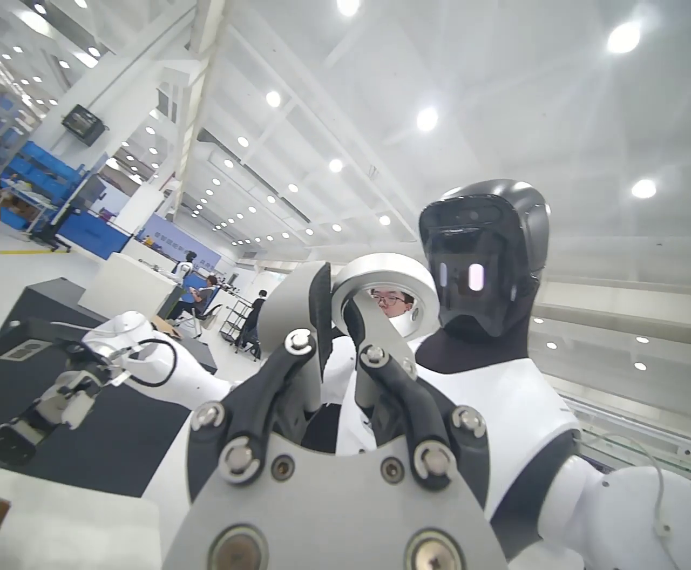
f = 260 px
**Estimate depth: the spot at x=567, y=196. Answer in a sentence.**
The estimated depth of the spot at x=567, y=196 from the camera is 4427 millimetres.

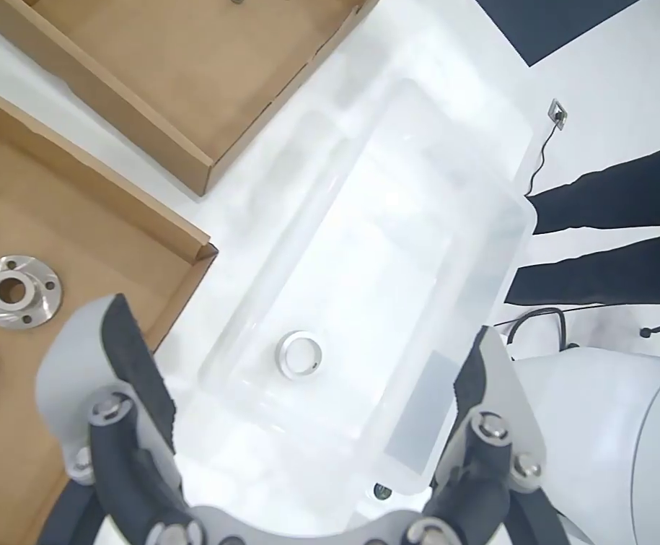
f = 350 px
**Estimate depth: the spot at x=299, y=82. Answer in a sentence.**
The estimated depth of the spot at x=299, y=82 from the camera is 336 millimetres.

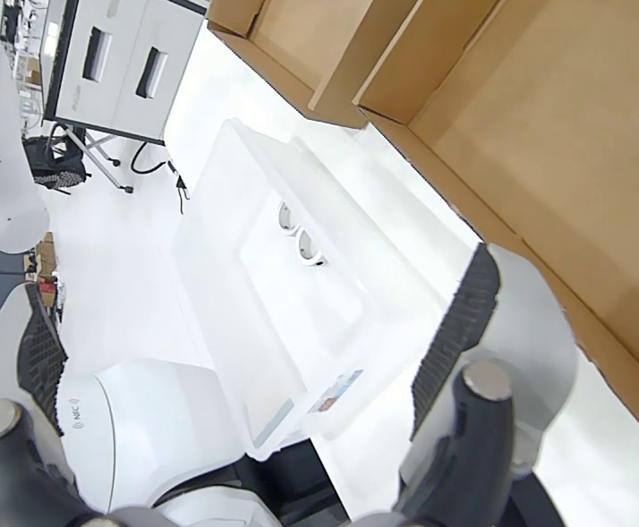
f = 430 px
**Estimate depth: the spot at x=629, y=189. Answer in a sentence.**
The estimated depth of the spot at x=629, y=189 from the camera is 270 millimetres.

